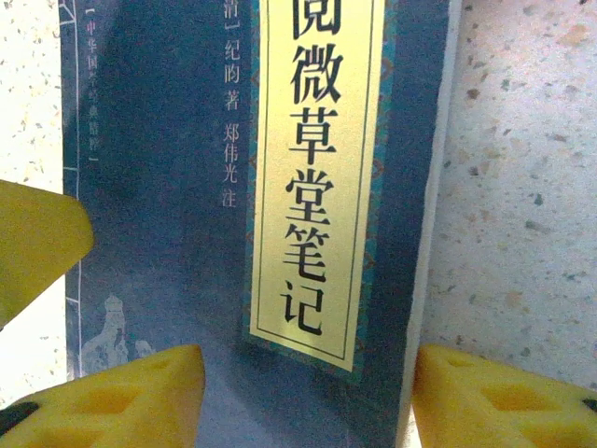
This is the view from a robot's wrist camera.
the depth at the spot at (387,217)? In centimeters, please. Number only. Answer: 7.8
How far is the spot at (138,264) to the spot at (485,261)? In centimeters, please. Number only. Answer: 10.4
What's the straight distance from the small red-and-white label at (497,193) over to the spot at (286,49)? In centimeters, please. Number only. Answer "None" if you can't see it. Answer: None
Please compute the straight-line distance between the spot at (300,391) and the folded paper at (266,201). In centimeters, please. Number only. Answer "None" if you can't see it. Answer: None
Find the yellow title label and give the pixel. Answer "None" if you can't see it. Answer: (317,168)
